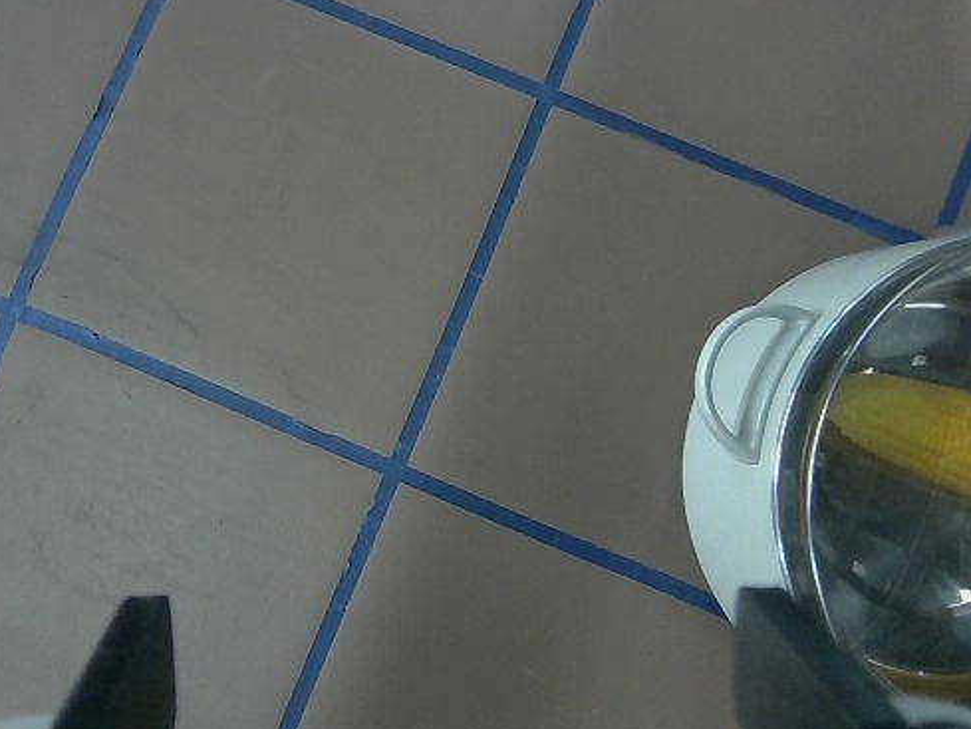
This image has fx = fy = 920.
How far left or right of the fingertips is the corn near 936,430? Tell me briefly.
Something like 25.5cm right.
What distance along the pointing axis separates the jaws from the corn near 936,430? Tell me briefly.
Still 27.3cm.
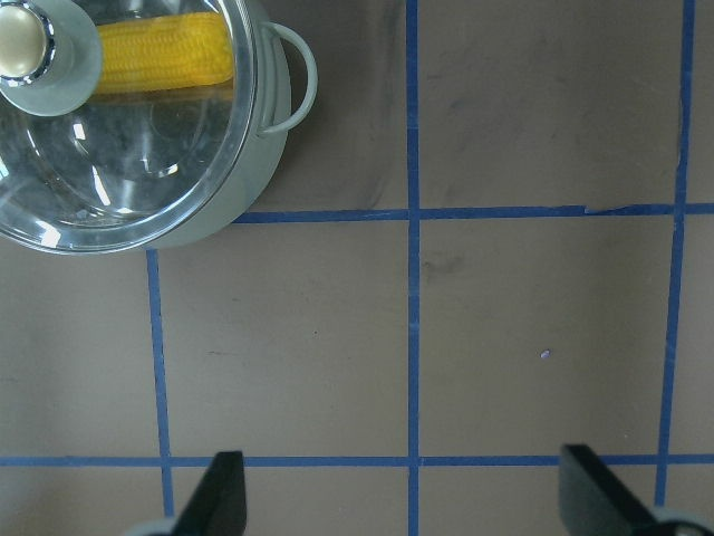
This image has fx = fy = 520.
How far left or right of the fingertips is the corn near 174,50? Tell me briefly.
Something like 14.3cm left.
What distance along the pointing axis separates the jaws from the corn near 174,50? Tell me briefly.
Still 22.1cm.
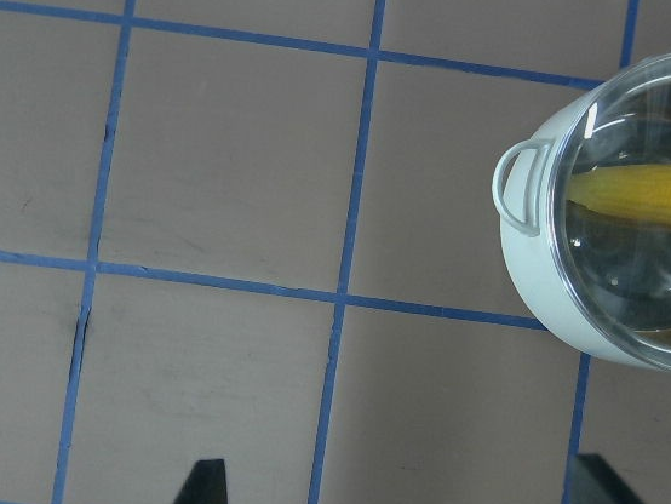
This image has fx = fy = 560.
How far left or right of the fingertips is the corn near 649,193? Tell me briefly.
Something like 23.0cm right.
What distance along the pointing axis separates the jaws from the corn near 649,193? Tell me briefly.
Still 30.2cm.
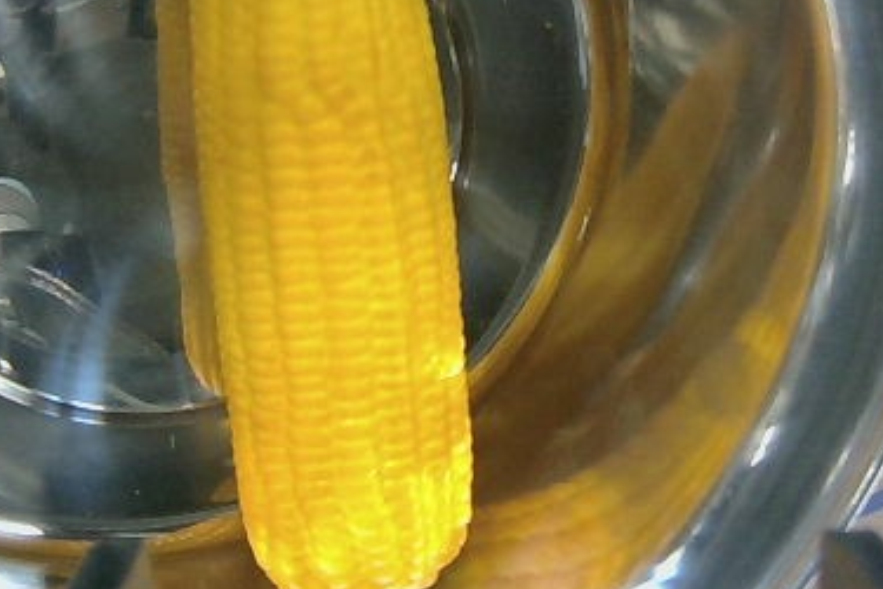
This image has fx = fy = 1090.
How far left or right of the fingertips is the corn near 323,170? Tell me briefly.
Something like 2.4cm left.
What distance along the pointing axis separates the jaws from the corn near 323,170? Tell me briefly.
Still 3.7cm.
